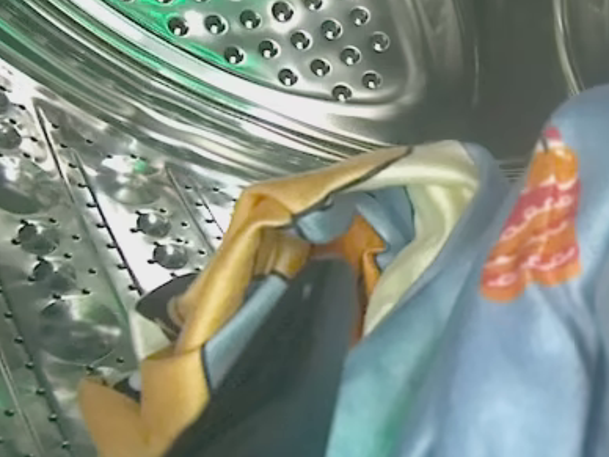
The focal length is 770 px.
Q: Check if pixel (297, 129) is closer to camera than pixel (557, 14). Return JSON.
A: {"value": false}
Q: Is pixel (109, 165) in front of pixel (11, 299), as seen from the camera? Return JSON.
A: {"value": false}
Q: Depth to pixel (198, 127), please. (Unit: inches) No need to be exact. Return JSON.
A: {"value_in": 16}
